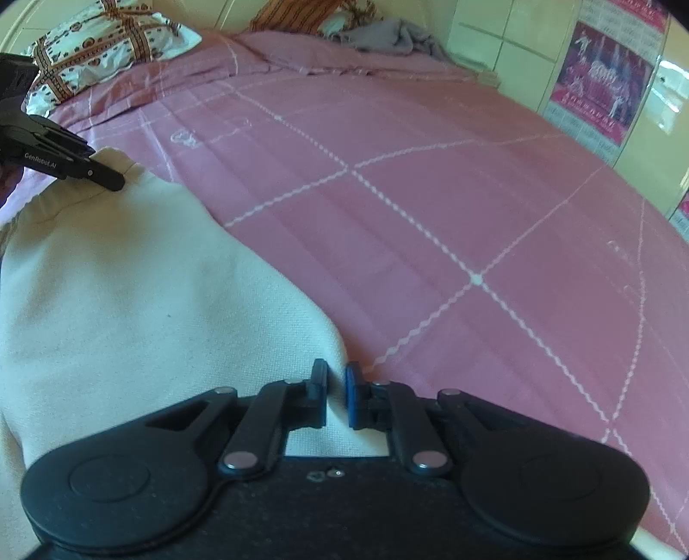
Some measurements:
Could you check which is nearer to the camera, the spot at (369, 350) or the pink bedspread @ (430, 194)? the spot at (369, 350)
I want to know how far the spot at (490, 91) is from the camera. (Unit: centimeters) 80.0 cm
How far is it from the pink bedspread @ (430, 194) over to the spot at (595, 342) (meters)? 0.209 m
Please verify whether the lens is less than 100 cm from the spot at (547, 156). yep
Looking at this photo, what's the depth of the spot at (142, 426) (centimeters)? 6.0 cm
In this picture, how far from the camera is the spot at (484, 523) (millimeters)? 39 mm
